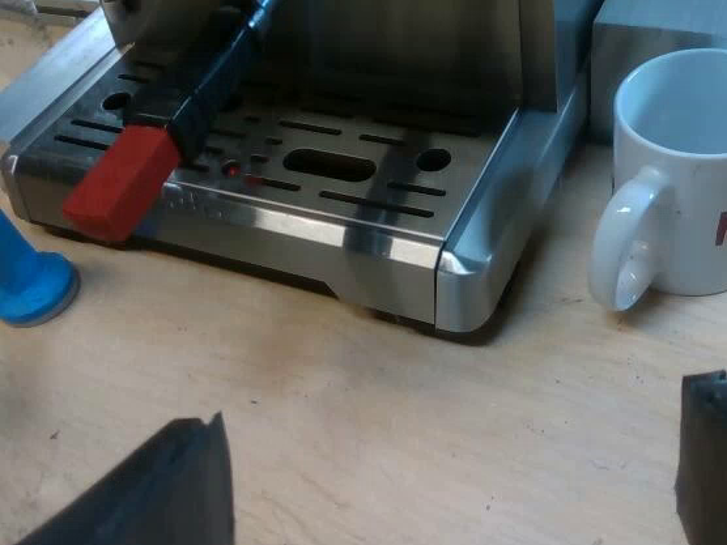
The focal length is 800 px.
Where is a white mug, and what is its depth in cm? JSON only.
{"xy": [701, 170], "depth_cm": 35.1}
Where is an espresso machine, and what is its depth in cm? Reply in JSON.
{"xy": [392, 229], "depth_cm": 39.8}
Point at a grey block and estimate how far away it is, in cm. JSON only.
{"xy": [680, 0], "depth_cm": 45.3}
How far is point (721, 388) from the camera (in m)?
0.100
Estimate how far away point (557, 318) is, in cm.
42.0
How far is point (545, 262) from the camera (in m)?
0.447
